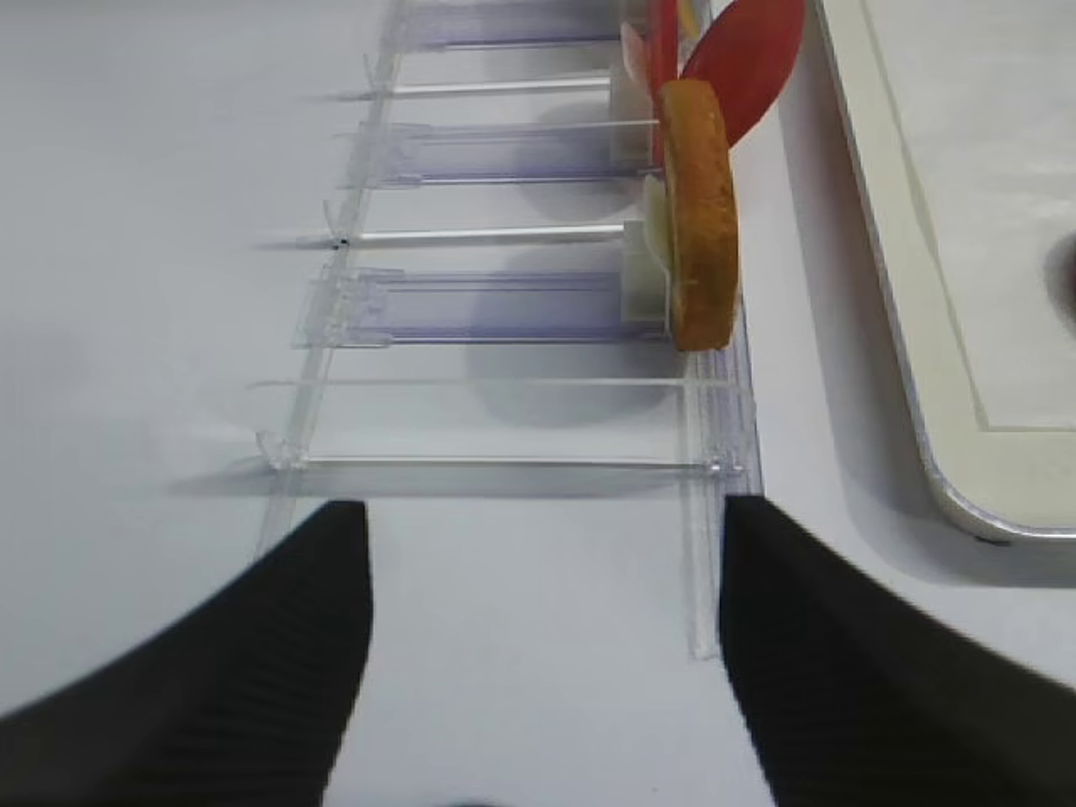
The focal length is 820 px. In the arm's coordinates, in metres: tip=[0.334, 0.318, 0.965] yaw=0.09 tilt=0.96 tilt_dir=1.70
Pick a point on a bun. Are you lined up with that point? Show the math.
Bun: pixel (698, 212)
Going straight down, the gripper lands at: (571, 760)
Error right in the image: about 0.051 m
Error up in the image: about 0.153 m
Image right, in the arm's axes = (cos(yaw), sin(yaw)) = (cos(0.09), sin(0.09)) = (0.996, 0.090)
Image up, in the arm's axes = (-sin(yaw), cos(yaw)) = (-0.090, 0.996)
Move = error right * image right + error up * image up = 0.051 * (0.996, 0.090) + 0.153 * (-0.090, 0.996) = (0.037, 0.157) m
Target = tip + move = (0.334, 0.318) + (0.037, 0.157) = (0.371, 0.475) m
Distance to move = sqrt(0.037^2 + 0.157^2) = 0.161 m
Lined up (within 0.02 m)? 0.161 >= 0.02, so no
